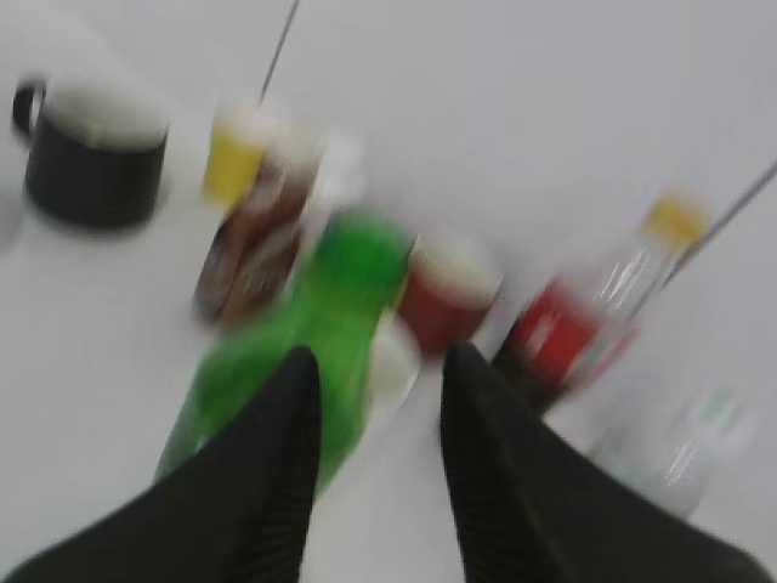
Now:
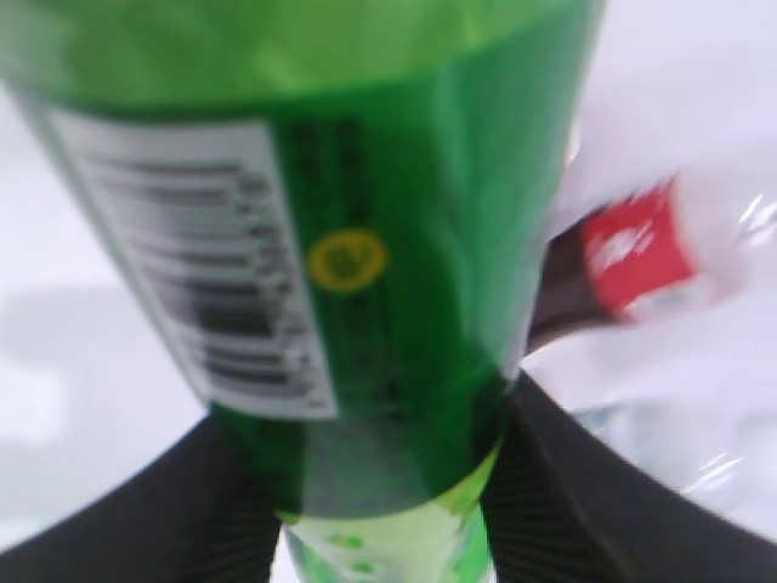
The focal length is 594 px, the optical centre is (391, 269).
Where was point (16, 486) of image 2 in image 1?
out of view
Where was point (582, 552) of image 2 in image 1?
on the gripper
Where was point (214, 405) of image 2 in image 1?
on the gripper
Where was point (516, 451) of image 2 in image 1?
on the gripper
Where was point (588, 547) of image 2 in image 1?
on the gripper
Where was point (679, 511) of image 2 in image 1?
on the gripper
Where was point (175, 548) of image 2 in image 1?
on the gripper
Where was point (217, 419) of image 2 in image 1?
on the gripper
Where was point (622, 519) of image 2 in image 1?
on the gripper
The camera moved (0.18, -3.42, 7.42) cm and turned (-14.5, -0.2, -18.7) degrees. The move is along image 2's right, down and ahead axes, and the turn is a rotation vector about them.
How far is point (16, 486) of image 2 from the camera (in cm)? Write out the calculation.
Match in image 1: out of view, so can't triangulate
Depth ≈ 19.3 cm
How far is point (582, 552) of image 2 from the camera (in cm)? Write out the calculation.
Match in image 1: it moves with the camera, so can't triangulate
Depth ≈ 6.0 cm
